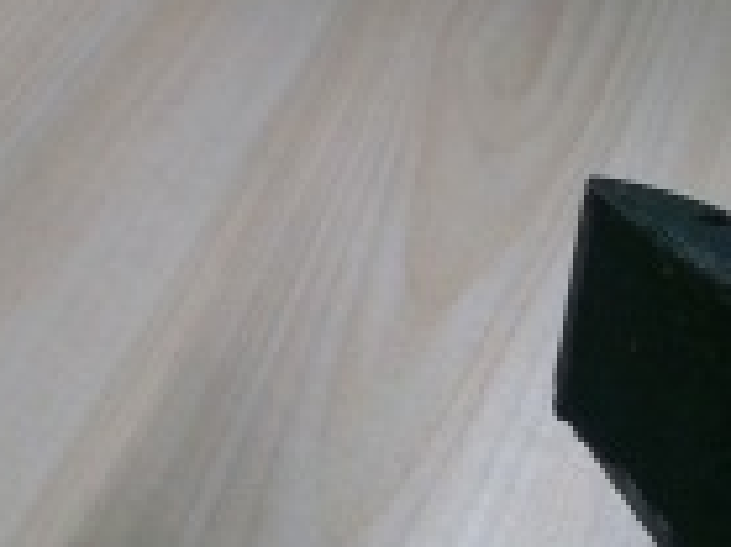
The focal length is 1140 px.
The range from the camera to the spot at pixel <428, 512> is 17 centimeters.
The Euclidean distance from the spot at pixel <276, 113> to the spot at pixel <360, 7> measures 3 centimeters.
The depth at the spot at pixel <276, 113> is 20 centimeters.
Relative to the camera, the spot at pixel <423, 207> sits at a depth of 20 centimeters.
Measured in 3D, the distance from the spot at pixel <423, 207> to the spot at pixel <428, 512> is 5 centimeters.
Measured from the camera, the spot at pixel <354, 418> is 18 centimeters away.
As the crow flies, the spot at pixel <354, 418> to the spot at pixel <528, 239> is 5 centimeters.
In the depth comparison of the spot at pixel <249, 207> and the spot at pixel <360, 7>, the closer one is the spot at pixel <249, 207>.
